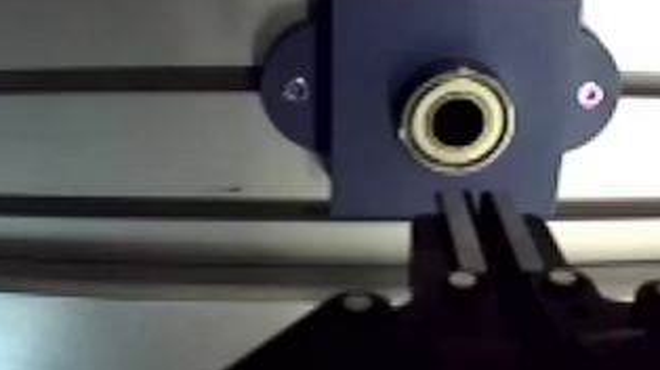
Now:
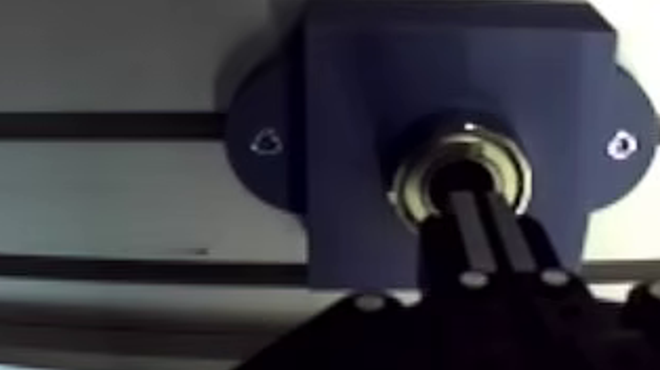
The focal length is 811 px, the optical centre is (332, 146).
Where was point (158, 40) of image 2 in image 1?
[204, 6]
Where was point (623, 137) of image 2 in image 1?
[590, 88]
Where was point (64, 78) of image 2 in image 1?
[122, 38]
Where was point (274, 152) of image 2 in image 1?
[303, 98]
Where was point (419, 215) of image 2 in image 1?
[425, 148]
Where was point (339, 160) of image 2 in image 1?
[357, 102]
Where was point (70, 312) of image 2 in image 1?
[115, 248]
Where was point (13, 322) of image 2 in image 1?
[62, 259]
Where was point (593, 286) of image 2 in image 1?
[569, 222]
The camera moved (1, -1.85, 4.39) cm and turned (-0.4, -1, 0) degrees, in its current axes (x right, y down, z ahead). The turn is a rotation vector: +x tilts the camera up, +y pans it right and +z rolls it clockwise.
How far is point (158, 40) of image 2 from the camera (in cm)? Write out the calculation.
Match in image 1: (204, 6)
Lens distortion: small
Without the rotation = (204, 6) rotated by (0.4, 1, 0) degrees = (218, 1)
Disparity in x = 218 - 158 = 60 px
Pixels from centre = 218 - 332 = -114 px
Depth = (focal length * move right - pixels from centre * move ahead) / disparity = (811 * 1 - (-114) * 4.39) / 60 = (811 - (-500.46)) / 60 = 1311.46 / 60 = 21.9 cm
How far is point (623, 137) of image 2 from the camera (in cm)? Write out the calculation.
Match in image 1: (590, 88)
Lens distortion: too large to triangulate
Depth by eye ≈ 21.3 cm
